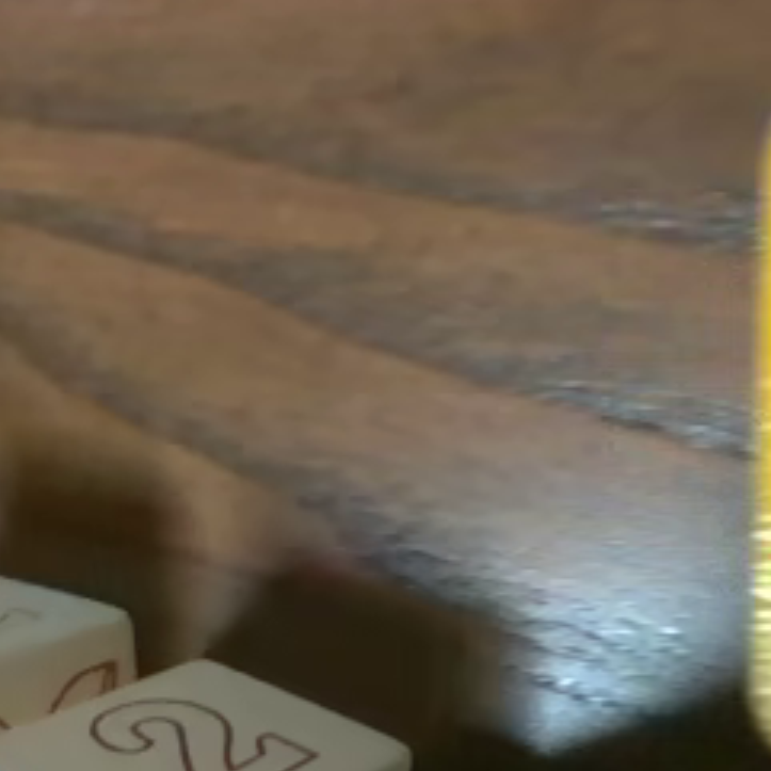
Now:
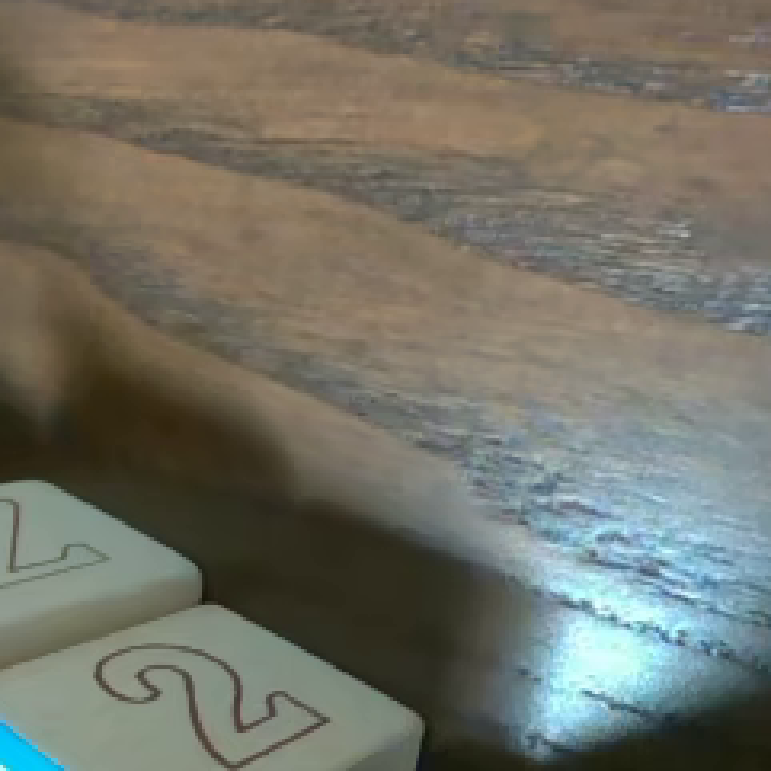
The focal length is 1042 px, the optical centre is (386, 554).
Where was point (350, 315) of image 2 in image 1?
[232, 386]
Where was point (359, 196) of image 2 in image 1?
[235, 283]
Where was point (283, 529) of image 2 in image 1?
[186, 575]
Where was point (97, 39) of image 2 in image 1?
[16, 141]
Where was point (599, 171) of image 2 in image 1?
[424, 265]
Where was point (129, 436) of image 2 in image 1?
[55, 492]
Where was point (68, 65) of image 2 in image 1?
out of view
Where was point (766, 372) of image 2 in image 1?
[563, 439]
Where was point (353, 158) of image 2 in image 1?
[228, 250]
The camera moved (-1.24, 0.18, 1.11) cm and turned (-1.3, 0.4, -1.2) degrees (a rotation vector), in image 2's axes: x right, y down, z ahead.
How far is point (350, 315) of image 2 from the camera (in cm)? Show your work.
Same point in image 1: (232, 386)
Lens distortion: small
Without the rotation = (232, 386) rotated by (1.3, -0.4, 1.2) degrees = (228, 358)
Parallax in x = 228 − 350 = -122 px
Pixels from centre = 228 − 386 = -158 px
Depth = (focal length × move right − pixels from centre × move ahead) / parallax = (1042 × (-1.24) − (-158) × 1.11) / (-122) = (-1292.08 − (-175.38)) / (-122) = -1116.7 / (-122) = 9.2 cm
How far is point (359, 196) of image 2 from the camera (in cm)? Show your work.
Same point in image 1: (235, 283)
Lens distortion: small
Without the rotation = (235, 283) rotated by (1.3, -0.4, 1.2) degrees = (233, 254)
Parallax in x = 233 − 359 = -126 px
Pixels from centre = 233 − 386 = -153 px
Depth = (focal length × move right − pixels from centre × move ahead) / parallax = (1042 × (-1.24) − (-153) × 1.11) / (-126) = (-1292.08 − (-169.83)) / (-126) = -1122.25 / (-126) = 8.9 cm
